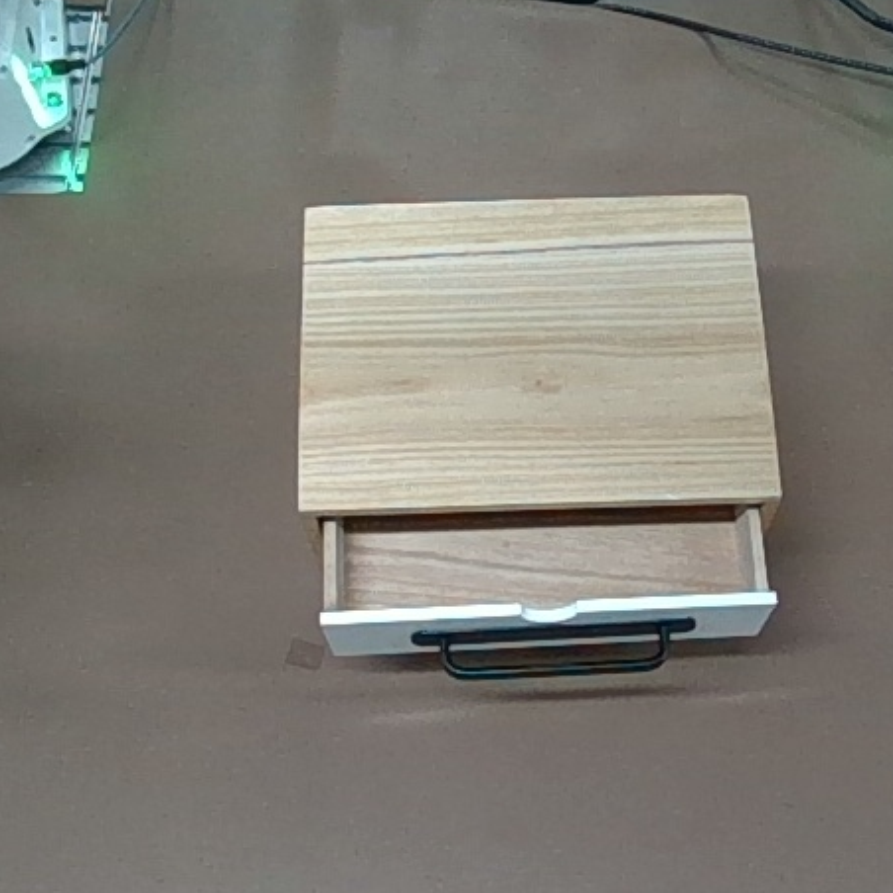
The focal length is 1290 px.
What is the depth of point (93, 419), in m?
1.19
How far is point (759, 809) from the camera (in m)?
1.07
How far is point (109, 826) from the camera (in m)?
1.06
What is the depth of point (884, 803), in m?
1.07
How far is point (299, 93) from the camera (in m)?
1.30
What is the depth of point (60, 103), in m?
1.28
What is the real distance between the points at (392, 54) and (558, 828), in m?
0.80
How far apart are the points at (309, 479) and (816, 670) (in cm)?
47.0
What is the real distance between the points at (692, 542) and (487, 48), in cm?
63.0
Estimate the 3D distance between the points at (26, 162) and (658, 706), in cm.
83.0
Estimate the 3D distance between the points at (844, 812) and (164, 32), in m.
1.02
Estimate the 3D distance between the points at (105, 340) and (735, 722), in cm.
68.1
